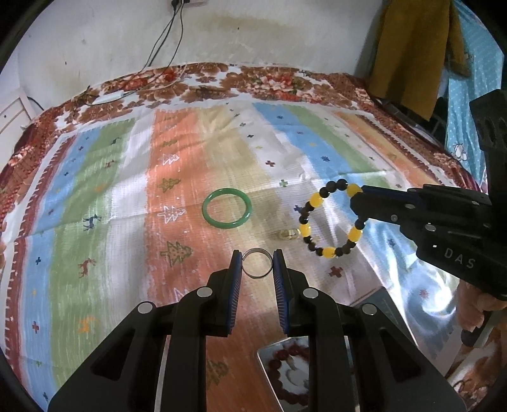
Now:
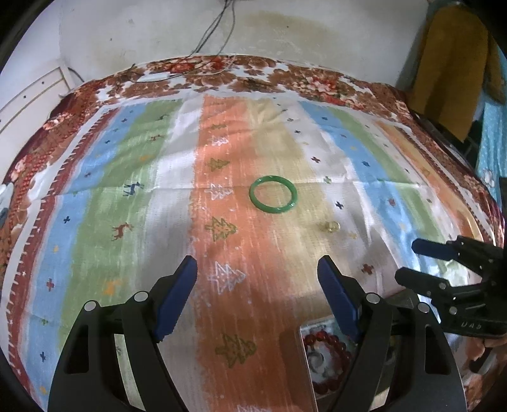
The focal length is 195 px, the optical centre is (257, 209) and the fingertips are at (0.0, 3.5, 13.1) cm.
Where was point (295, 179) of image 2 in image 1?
[248, 188]
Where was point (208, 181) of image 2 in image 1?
[161, 204]
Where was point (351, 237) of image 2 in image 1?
[314, 240]
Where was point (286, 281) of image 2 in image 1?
[247, 298]
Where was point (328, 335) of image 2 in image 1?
[300, 348]
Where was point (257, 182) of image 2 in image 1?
[209, 198]
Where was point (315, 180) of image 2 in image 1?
[270, 185]
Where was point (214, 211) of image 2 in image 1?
[168, 235]
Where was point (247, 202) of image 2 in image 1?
[201, 221]
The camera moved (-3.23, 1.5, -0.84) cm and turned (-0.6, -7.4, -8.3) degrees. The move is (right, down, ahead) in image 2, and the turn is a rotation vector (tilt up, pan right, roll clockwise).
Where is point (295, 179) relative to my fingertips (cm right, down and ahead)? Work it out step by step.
Same point in image 1: (248, 188)
Lens distortion: small
Without the rotation = (248, 188) rotated by (0.6, 7.4, 8.3) degrees = (276, 187)
Parallax in x = 276 - 295 = -19 px
Pixels from centre = 276 - 257 = 19 px
Depth = (focal length * move right - pixels from centre * move ahead) / parallax = (195 * (-3.23) - 19 * (-0.84)) / (-19) = (-629.85 - (-15.96)) / (-19) = -613.89 / (-19) = 32.3 cm
Right of the camera ~ 6.5 cm
Down from the camera ~ -5.1 cm
From the fingertips = (right, down, depth) - fingertips = (6.5, -5.1, 32.3) - (0.0, 3.5, 13.1) = (6.5, -8.6, 19.2) cm
Would closing now pinch that exact spot? no
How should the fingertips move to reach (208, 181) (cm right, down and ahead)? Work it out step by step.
Same point in image 1: (161, 204)
Lens distortion: too large to triangulate
Depth ~ 30.4 cm
Right of the camera = (x - centre x) * depth / focal length = (208 - 257) * 30.4 / 195 = -7.6 cm
Down from the camera = (y - centre y) * depth / focal length = (181 - 209) * 30.4 / 195 = -4.4 cm
From the fingertips = (right, down, depth) - fingertips = (-7.6, -4.4, 30.4) - (0.0, 3.5, 13.1) = (-7.6, -7.9, 17.3) cm
Would closing now pinch that exact spot? no
